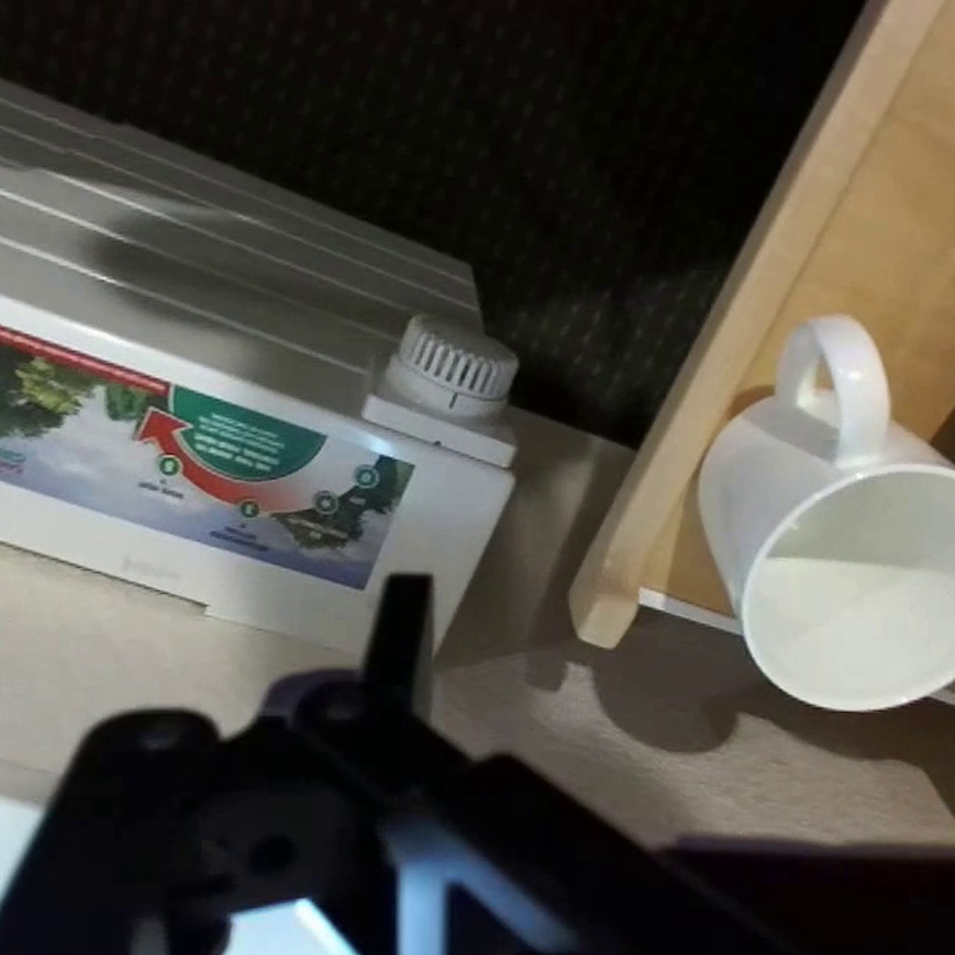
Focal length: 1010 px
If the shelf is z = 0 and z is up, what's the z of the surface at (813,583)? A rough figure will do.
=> Its height is 4cm.
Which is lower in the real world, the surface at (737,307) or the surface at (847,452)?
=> The surface at (737,307) is lower.
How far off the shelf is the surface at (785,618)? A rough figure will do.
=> It's 6cm up.
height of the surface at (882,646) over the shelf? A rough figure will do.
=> Its height is 7cm.
